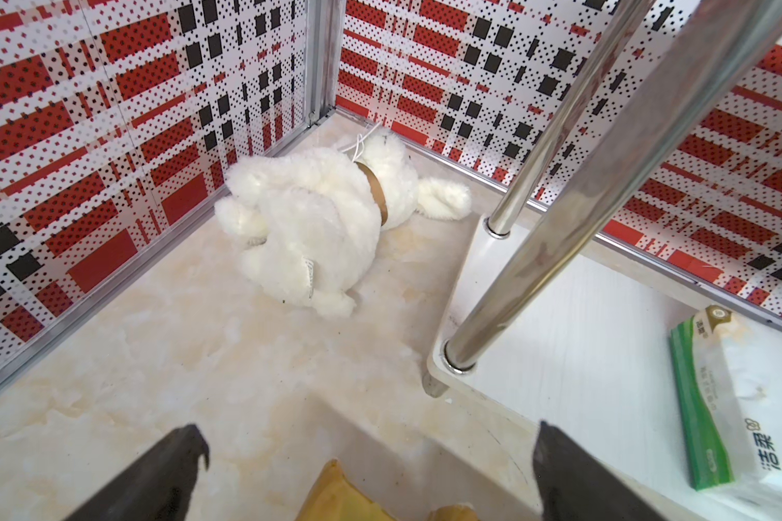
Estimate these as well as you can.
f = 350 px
[request] Tell me the sideways offset of the fluffy white plush toy located at (317, 220) relative to the end effector. Report lengths in cm. Tell me briefly.
[reply] Probably 3.7 centimetres to the left.
[request] Along the viewing direction, how far away is the fluffy white plush toy located at (317, 220)? Report lengths in cm. Tell me briefly.
[reply] It's 29.4 centimetres away.
